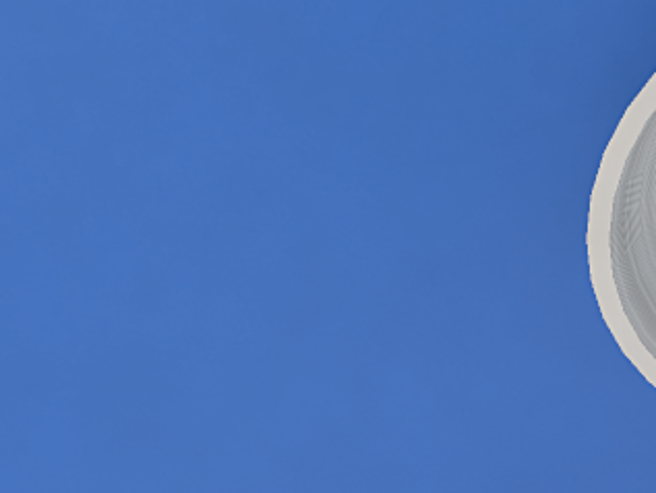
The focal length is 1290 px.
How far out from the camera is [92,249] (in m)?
0.208

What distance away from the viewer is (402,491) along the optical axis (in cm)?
22.8

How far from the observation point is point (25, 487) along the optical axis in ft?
0.780

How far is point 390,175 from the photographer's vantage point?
194mm

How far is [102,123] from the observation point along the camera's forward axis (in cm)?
19.6

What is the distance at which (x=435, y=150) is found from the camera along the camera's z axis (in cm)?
19.1
